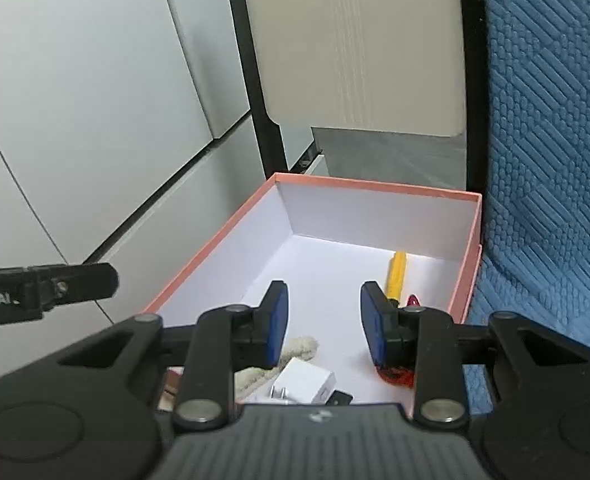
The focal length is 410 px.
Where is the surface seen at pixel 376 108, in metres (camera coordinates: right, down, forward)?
(0.104, -0.167, 0.505)

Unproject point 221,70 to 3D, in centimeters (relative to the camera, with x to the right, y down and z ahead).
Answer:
(-14.1, -31.4, 72.3)

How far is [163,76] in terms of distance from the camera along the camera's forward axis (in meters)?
0.614

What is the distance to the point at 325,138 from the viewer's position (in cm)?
127.9

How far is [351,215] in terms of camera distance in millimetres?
595

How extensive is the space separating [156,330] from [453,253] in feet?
1.714

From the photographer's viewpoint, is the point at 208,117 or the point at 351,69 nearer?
the point at 351,69

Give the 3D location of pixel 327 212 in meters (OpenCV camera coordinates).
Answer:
(0.049, -0.040, 0.616)

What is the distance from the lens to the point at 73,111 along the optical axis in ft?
1.608

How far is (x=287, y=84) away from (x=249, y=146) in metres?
0.307

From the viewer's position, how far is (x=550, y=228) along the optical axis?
464 mm

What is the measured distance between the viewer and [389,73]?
465mm

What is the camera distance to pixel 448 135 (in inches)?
18.50

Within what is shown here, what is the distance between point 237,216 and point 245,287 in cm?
11.2

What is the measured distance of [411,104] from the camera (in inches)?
18.69

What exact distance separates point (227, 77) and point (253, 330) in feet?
2.397

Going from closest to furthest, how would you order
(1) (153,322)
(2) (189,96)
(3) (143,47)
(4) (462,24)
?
1. (1) (153,322)
2. (4) (462,24)
3. (3) (143,47)
4. (2) (189,96)

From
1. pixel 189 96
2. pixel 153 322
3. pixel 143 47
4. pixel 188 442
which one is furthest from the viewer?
pixel 189 96

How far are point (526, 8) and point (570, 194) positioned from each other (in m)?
0.236

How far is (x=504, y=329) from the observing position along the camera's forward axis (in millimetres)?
82

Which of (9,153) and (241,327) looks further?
(9,153)

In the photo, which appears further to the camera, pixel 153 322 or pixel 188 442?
pixel 153 322

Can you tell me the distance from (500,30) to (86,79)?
1.743 feet
